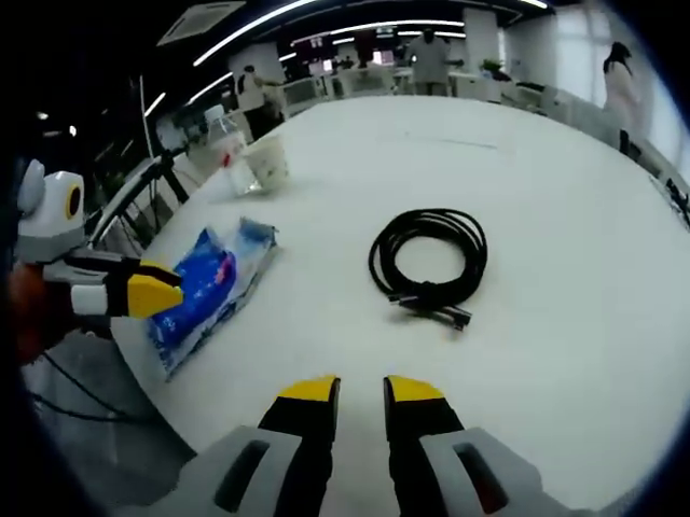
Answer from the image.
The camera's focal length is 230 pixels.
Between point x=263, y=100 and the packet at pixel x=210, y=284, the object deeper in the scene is point x=263, y=100.
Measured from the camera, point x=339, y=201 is 291 mm away.
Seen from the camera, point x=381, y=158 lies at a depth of 353 mm.
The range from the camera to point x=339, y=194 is 303 mm.
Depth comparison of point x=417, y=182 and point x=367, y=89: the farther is point x=367, y=89.
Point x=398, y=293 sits 183 mm from the camera.
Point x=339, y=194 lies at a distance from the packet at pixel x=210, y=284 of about 202 mm.
